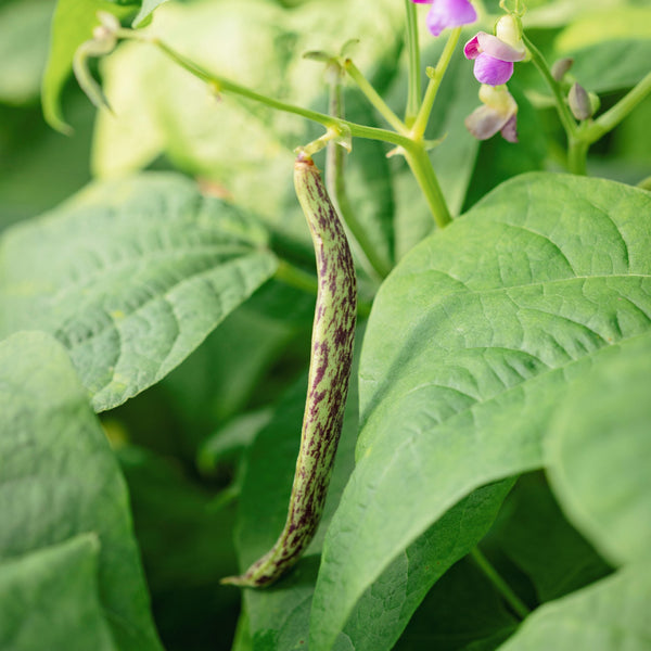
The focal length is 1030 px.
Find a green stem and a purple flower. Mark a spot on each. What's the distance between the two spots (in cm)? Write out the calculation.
Green stem: at (271, 101), depth: about 30.3 cm
Purple flower: at (496, 52), depth: about 28.7 cm
Difference across the image: about 6.4 cm
Depth difference = 30.3 - 28.7 = 1.6 cm
Total distance = sqrt(difference across the image^2 + depth difference^2) = sqrt(6.4^2 + 1.6^2) = 6.6 cm
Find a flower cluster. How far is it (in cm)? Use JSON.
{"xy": [495, 78], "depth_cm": 29.3}
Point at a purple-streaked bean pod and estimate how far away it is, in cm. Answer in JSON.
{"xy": [320, 377], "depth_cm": 28.9}
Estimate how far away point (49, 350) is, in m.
0.279
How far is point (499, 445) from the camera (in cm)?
24.1
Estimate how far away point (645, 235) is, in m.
0.291
